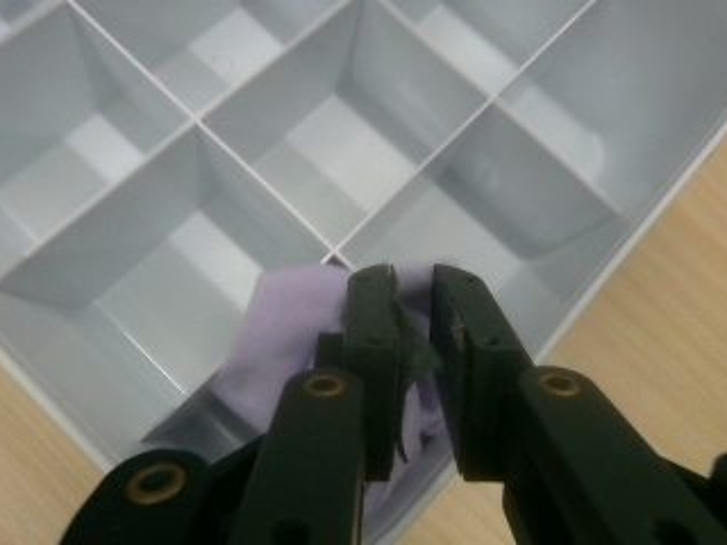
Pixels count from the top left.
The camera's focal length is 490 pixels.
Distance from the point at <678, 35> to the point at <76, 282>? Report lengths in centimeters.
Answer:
23.4 cm
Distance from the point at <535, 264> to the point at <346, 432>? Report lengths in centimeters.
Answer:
16.9 cm
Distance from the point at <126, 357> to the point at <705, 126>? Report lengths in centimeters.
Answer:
22.1 cm
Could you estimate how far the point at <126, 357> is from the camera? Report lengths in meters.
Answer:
0.183 m
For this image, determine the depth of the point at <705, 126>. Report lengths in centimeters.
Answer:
16.6 cm
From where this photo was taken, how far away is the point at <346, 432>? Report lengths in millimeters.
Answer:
60 mm
